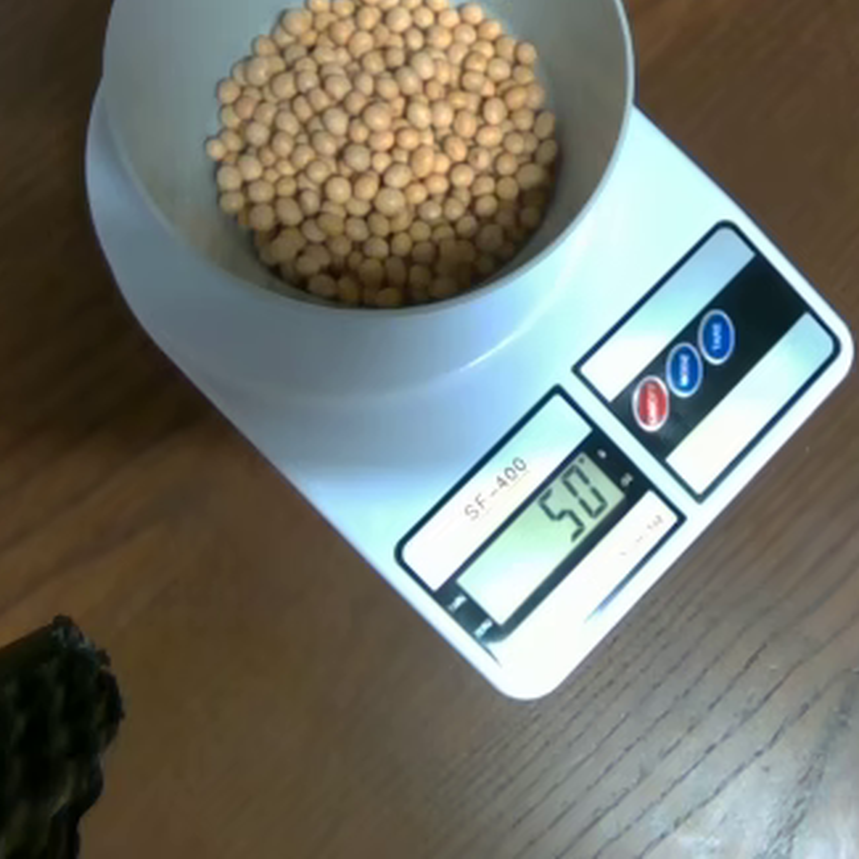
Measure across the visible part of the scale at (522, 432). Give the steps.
Actual size ≈ 14.3 cm
Edge pixels: (234, 425), (628, 41)
Size in the image = √((628 - 234)² + (425 - 41)²) = 550 px
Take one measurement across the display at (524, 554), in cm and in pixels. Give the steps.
Actual size ≈ 5.0 cm
Edge pixels: (478, 601), (603, 476)
Size in the image = √((603 - 478)² + (601 - 476)²) = 177 px
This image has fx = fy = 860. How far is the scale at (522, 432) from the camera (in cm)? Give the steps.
Depth = focal length · actual size / size in the image = 860 · 14.3 / 550 = 22.4 cm
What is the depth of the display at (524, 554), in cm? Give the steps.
Depth = focal length · actual size / size in the image = 860 · 5.0 / 177 = 24.3 cm
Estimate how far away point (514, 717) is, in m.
0.255
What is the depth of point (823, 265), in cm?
28.4
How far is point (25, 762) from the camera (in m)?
0.083
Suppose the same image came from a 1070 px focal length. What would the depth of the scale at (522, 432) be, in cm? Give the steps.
Depth = focal length · actual size / size in the image = 1070 · 14.3 / 550 = 27.8 cm
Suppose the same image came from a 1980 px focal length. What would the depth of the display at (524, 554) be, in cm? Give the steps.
Depth = focal length · actual size / size in the image = 1980 · 5.0 / 177 = 55.9 cm
